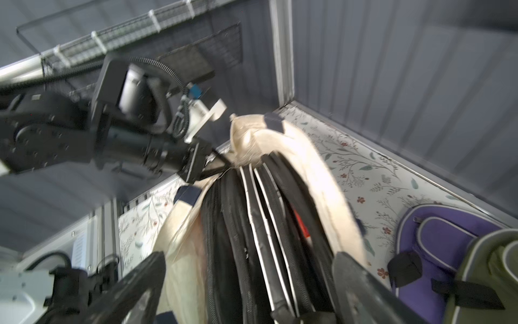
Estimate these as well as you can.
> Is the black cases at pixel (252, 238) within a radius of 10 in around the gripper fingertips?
Yes
